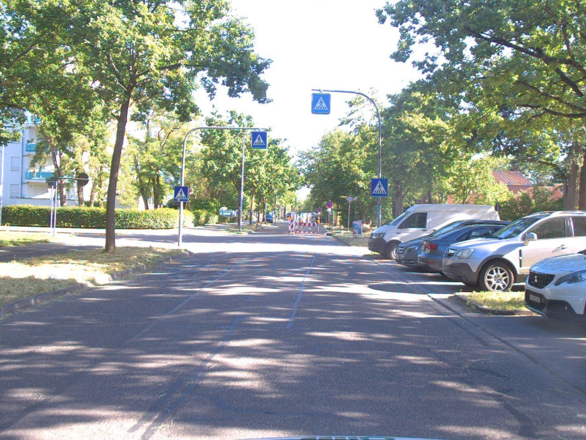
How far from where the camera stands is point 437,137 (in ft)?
110

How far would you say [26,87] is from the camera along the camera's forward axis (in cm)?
2507

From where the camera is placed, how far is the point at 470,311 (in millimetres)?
9889

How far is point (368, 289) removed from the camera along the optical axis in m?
12.7

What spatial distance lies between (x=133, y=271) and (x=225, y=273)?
9.15 ft

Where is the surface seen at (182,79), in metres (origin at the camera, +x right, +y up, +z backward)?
(-4.25, 5.18, -23.01)

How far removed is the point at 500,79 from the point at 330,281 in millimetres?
8607

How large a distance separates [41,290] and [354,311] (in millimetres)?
6023

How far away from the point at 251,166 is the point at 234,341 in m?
51.5

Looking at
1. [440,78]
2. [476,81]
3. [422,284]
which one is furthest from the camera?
[476,81]

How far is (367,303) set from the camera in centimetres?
1050

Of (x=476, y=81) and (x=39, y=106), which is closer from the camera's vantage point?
(x=476, y=81)

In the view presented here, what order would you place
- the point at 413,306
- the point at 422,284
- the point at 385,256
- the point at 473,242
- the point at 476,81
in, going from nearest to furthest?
1. the point at 413,306
2. the point at 473,242
3. the point at 422,284
4. the point at 476,81
5. the point at 385,256

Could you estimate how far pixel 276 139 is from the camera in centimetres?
6260

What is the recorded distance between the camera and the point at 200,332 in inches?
303

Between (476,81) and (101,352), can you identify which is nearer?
(101,352)

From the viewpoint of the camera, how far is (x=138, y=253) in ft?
67.4

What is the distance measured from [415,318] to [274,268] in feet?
27.1

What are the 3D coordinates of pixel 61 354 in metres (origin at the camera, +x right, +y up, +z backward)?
(-2.50, -1.38, -6.49)

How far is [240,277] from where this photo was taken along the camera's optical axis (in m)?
14.5

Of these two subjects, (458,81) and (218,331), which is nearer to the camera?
(218,331)

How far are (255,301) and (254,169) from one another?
158 feet

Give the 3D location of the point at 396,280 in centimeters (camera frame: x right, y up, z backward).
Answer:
(261, -145, -1486)
